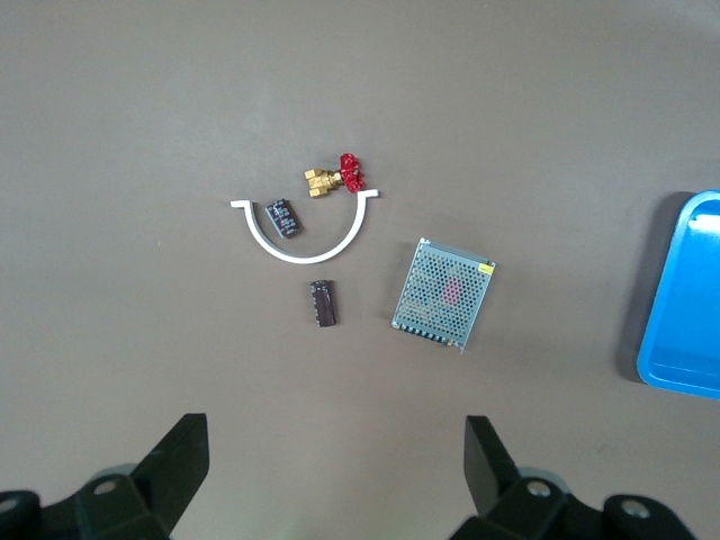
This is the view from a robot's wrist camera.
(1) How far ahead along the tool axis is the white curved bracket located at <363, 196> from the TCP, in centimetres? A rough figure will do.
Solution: 42 centimetres
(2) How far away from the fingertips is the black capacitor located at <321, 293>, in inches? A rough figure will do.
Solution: 17 inches
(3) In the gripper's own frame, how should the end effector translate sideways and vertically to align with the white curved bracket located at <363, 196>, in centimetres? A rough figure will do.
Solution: right by 1 centimetre, then up by 13 centimetres
